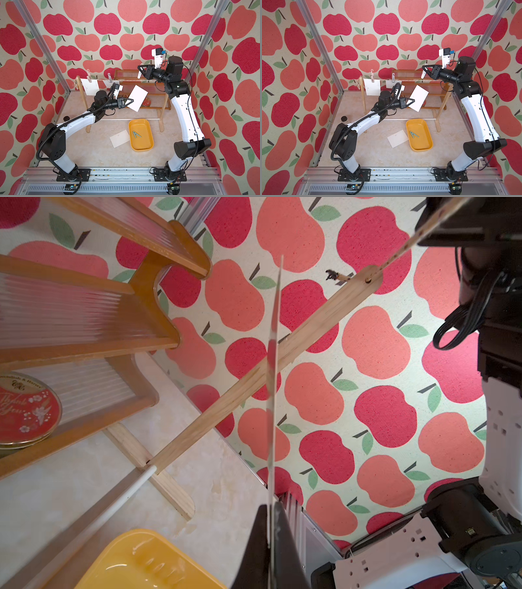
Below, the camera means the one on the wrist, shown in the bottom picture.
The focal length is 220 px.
For this image, determine the depth of pixel x=207, y=257. (Unit: m) 0.387 m
What's the distance from my viewpoint to pixel x=59, y=474 (m)? 0.314 m
Find the depth of pixel x=93, y=290. (Unit: m) 0.353 m
What is the direct line distance between pixel x=59, y=474 and pixel x=273, y=566 (m)? 0.378 m
